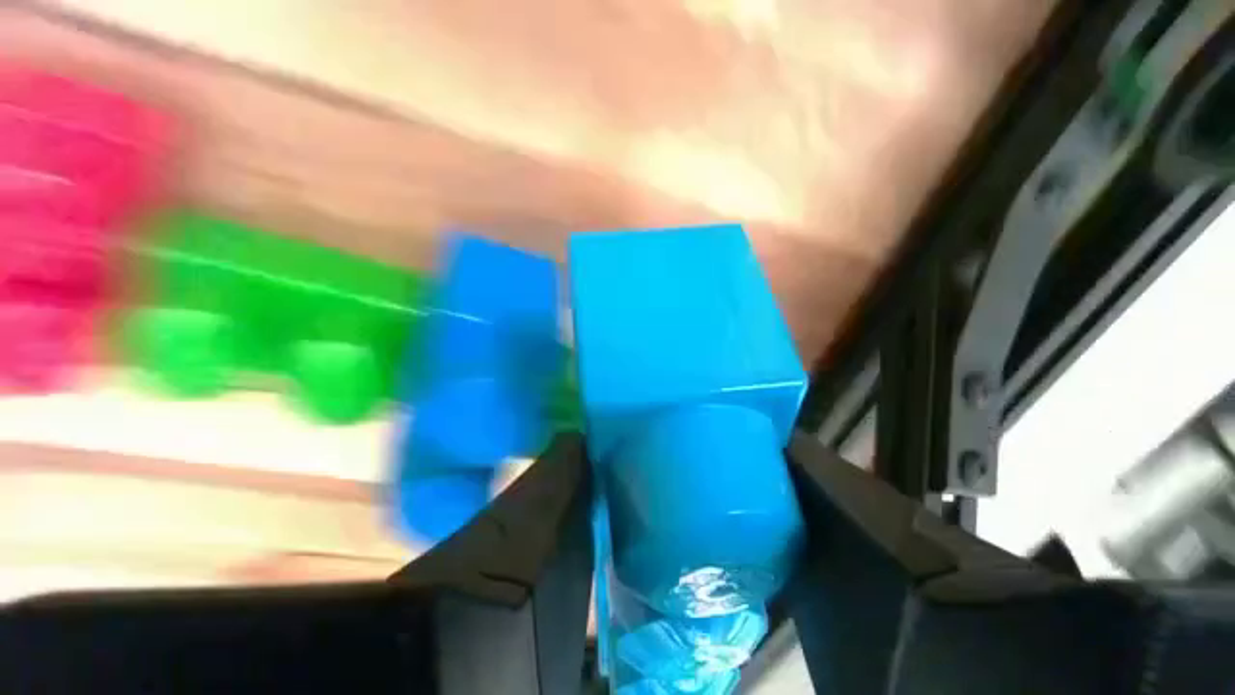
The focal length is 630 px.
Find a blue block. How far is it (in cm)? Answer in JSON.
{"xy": [691, 375], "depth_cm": 8.5}
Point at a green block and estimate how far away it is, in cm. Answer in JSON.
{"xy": [267, 305], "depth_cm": 15.0}
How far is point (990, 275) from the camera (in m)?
0.166
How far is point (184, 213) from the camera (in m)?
0.155
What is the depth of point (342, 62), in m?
0.142
